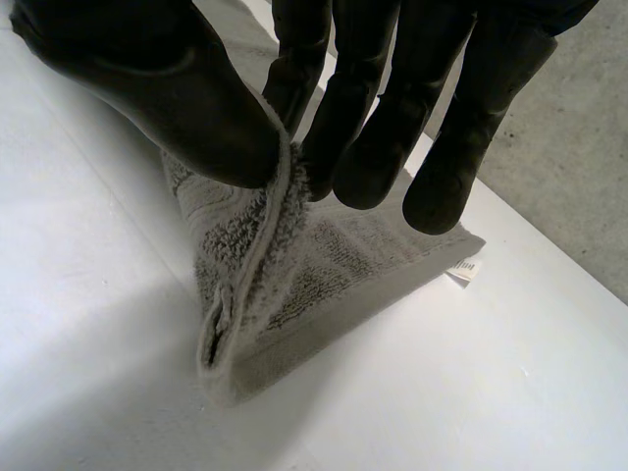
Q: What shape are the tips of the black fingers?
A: The tips of the black fingers are rounded.
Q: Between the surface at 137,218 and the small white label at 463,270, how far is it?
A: 292 mm
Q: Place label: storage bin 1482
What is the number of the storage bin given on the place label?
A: The storage bin number is 1482.
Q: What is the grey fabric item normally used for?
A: Drying things
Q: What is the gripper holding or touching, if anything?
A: The gripper is pinching a grey towel.
